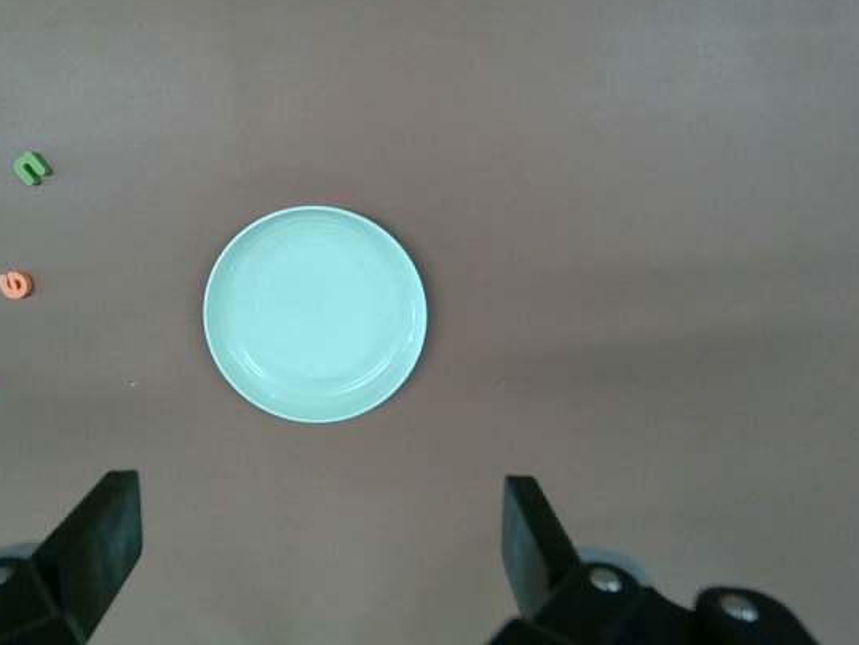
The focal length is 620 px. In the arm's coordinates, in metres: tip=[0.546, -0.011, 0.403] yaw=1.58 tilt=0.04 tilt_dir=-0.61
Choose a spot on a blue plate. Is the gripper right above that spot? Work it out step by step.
Blue plate: at (316, 310)
Spot straight below the gripper: (362, 265)
Offset right in the image ≈ -0.041 m
Offset up in the image ≈ -0.042 m
Image right, in the arm's axes = (cos(yaw), sin(yaw)) = (cos(1.58), sin(1.58)) = (-0.009, 1.000)
Image up, in the arm's axes = (-sin(yaw), cos(yaw)) = (-1.000, -0.009)
Move = offset right × image right + offset up × image up = -0.041 × (-0.009, 1.000) + (-0.042) × (-1.000, -0.009) = (0.042, -0.041) m
Target = tip + move = (0.546, -0.011) + (0.042, -0.041) = (0.588, -0.052) m
Distance to move = √(0.042² + (-0.041)²) = 0.059 m
Lined up (within 0.02 m)? 0.059 ≥ 0.02, so no
